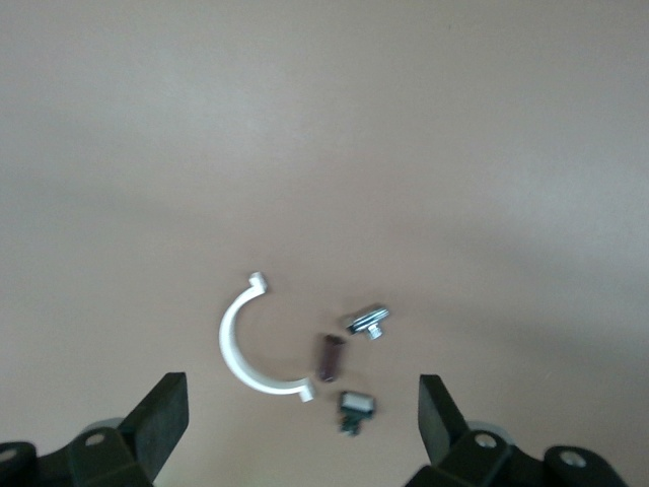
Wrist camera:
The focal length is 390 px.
Along the optical axis, point 33,254 is offset behind point 460,458 by 19.0 inches.
Point 226,47 has a depth from the camera of 19.9 inches.
Between point 465,246 and point 73,471, the one that comes first in depth is point 73,471.
Point 35,160 is at a depth of 21.8 inches.
From where the picture was taken, point 406,419 is about 22.9 inches away.
